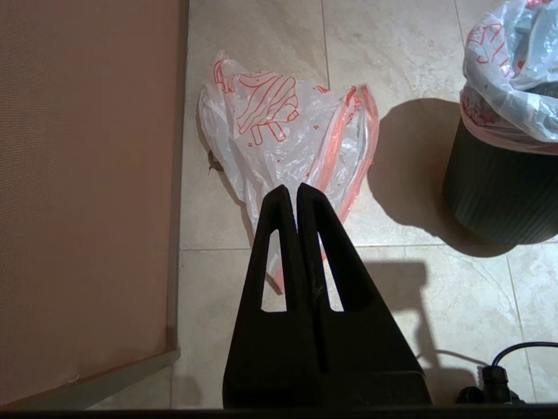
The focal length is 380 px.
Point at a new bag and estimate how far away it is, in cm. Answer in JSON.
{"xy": [288, 123], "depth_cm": 64.3}
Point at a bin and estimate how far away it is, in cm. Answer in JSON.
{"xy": [514, 192], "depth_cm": 51.9}
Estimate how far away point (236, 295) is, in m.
0.687
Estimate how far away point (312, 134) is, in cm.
63.5
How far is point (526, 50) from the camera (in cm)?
45.2
